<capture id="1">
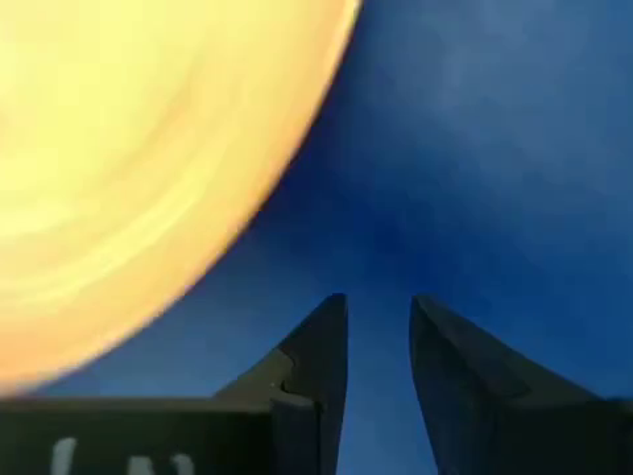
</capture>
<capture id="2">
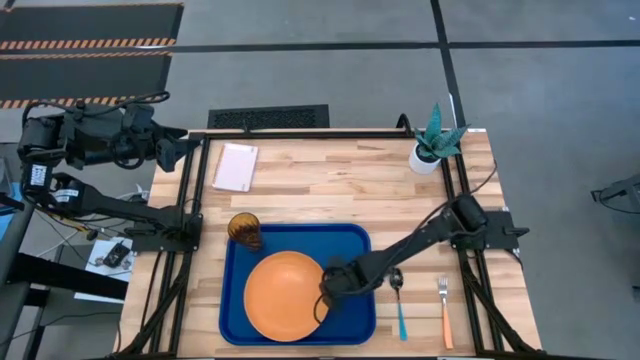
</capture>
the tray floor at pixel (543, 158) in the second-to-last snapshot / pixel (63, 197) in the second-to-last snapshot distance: 14.6 centimeters.
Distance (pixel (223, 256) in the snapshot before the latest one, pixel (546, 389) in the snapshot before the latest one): 10.4 centimeters.
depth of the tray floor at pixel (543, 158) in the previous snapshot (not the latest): 11.5 centimeters.
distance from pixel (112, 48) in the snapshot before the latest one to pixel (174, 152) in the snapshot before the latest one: 3.5 centimeters.
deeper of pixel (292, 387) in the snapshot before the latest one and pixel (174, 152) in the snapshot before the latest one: Pixel (174, 152) in the snapshot before the latest one.
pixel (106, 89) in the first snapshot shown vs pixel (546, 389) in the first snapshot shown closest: Pixel (546, 389) in the first snapshot shown.
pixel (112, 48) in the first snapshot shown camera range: 12.8 centimeters.
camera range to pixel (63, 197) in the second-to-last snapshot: 14.0 centimeters.
